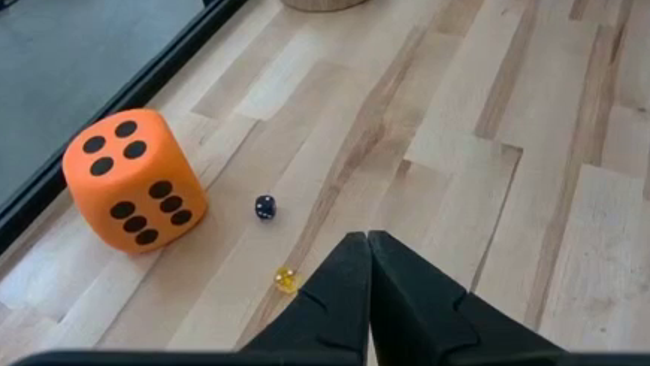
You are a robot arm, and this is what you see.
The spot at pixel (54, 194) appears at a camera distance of 43.3 centimetres.
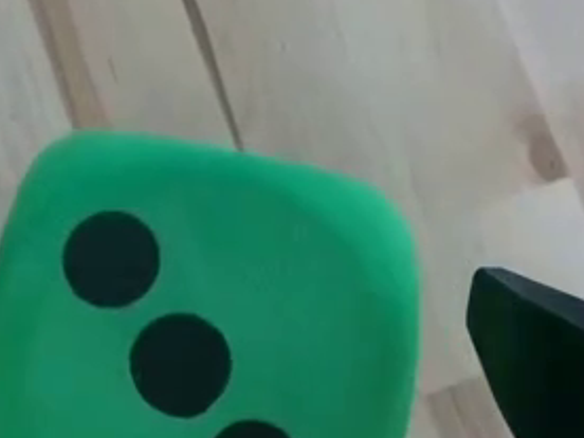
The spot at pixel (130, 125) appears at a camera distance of 19.7 centimetres.
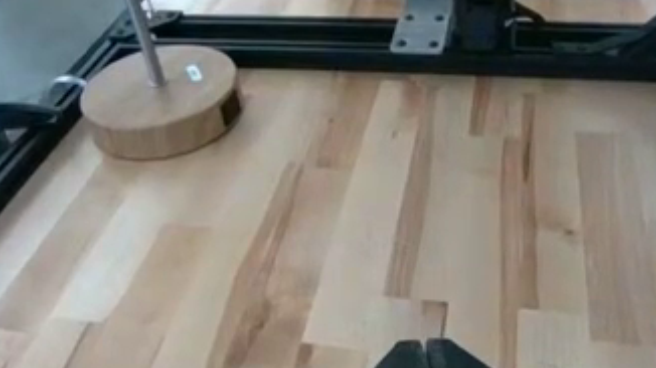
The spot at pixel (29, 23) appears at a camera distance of 309.0 centimetres.
